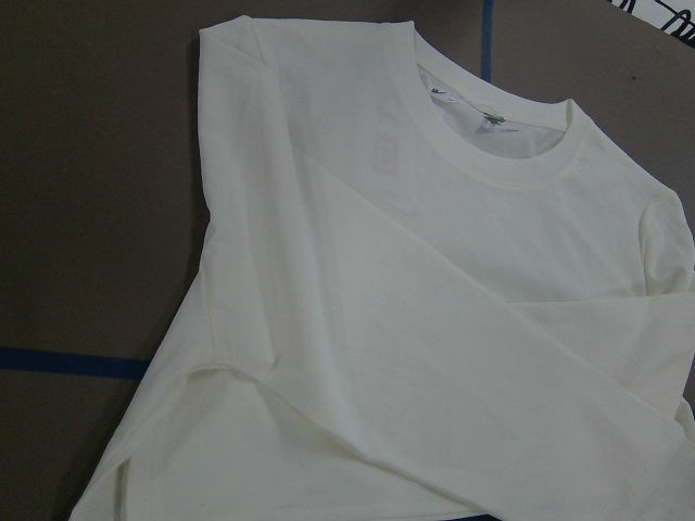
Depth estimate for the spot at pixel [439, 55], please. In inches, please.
About 15.5 inches.
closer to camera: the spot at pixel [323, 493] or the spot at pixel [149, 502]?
The spot at pixel [149, 502].
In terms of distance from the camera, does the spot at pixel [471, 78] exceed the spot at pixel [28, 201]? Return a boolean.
True
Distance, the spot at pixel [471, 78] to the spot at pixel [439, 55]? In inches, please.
About 1.3 inches.
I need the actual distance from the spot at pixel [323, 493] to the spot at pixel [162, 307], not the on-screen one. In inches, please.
About 5.5 inches.
